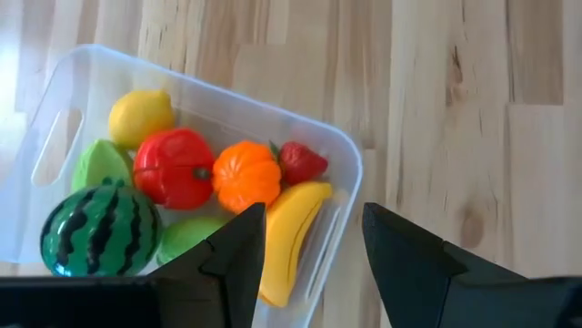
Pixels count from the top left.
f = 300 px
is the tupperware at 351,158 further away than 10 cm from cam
yes
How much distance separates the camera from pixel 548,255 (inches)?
8.3 in
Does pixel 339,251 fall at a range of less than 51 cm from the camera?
yes
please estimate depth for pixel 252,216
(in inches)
3.6 in
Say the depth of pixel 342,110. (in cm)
22.7 cm
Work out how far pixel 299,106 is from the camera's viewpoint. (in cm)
23.3 cm
